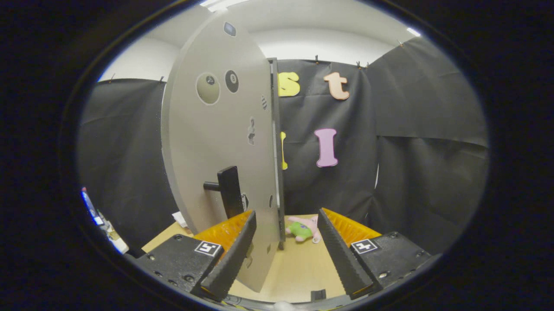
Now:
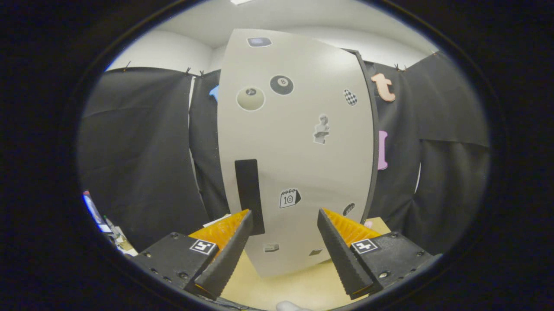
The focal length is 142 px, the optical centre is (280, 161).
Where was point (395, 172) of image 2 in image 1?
[349, 169]
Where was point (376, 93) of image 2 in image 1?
[326, 92]
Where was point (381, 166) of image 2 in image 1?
[330, 162]
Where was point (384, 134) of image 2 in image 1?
[332, 131]
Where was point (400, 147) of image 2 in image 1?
[352, 143]
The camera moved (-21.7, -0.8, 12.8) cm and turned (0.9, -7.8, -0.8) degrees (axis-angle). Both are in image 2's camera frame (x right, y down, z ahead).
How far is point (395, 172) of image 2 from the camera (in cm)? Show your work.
Match in image 1: (349, 169)
Lens distortion: too large to triangulate
Depth by eye ≈ 82.7 cm
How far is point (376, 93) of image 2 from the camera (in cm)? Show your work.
Match in image 1: (326, 92)
Lens distortion: too large to triangulate
Depth by eye ≈ 76.0 cm
